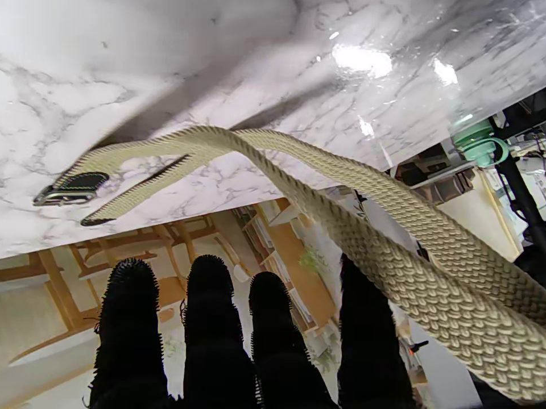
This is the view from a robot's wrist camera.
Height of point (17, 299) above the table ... 3.5 centimeters.
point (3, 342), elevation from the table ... 9.1 centimeters.
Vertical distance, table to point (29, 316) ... 6.6 centimeters.
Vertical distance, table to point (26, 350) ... 11.4 centimeters.
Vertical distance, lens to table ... 12.6 centimeters.
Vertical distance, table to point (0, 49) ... 0.0 centimeters.
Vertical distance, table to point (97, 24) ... 0.0 centimeters.
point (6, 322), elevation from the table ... 6.4 centimeters.
